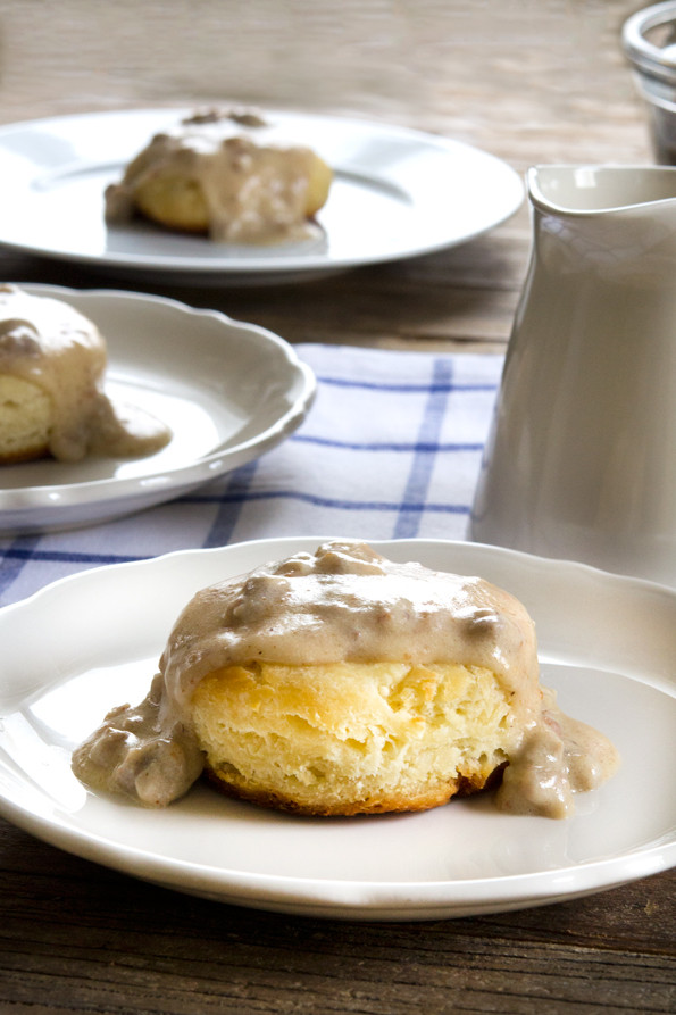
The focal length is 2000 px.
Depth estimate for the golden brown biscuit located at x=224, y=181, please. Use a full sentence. Seen from the camera, the golden brown biscuit located at x=224, y=181 lies at a depth of 68.9 centimetres.
